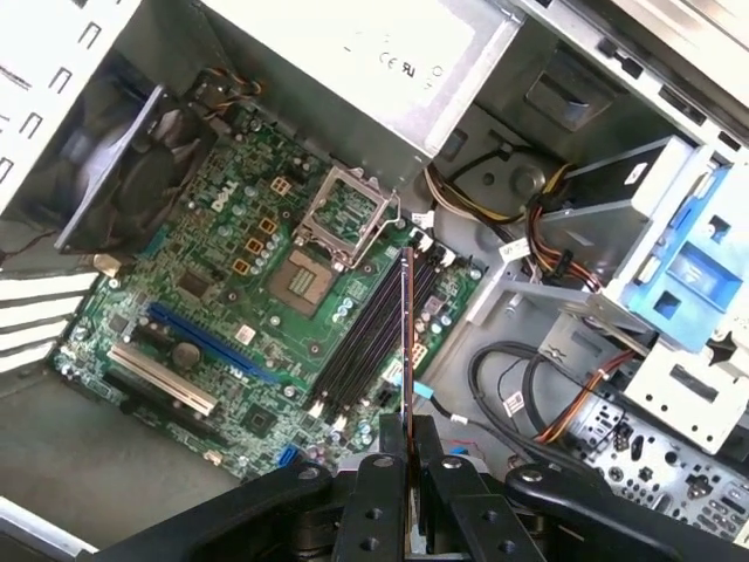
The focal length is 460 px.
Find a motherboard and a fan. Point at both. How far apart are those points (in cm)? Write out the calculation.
Motherboard: pixel (246, 336), depth ~ 35.6 cm
Fan: pixel (121, 160), depth ~ 21.5 cm
Gap across the image ~ 9.9 cm
Depth gap = 35.6 - 21.5 = 14.1 cm
Total distance = sqrt(gap across the image**2 + depth gap**2) = sqrt(9.9**2 + 14.1**2) = 17.2 cm
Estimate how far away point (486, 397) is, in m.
0.385
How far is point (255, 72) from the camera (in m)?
0.261
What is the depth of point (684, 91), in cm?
21.3
